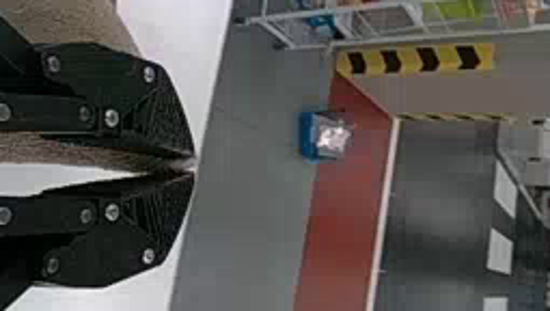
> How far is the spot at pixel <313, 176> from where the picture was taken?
2.29 m
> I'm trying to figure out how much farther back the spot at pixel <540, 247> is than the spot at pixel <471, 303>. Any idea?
5.43 m
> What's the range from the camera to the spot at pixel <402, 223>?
3.29 m
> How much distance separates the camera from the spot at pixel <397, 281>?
3.26 m
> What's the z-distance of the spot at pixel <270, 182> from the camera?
2.02 m
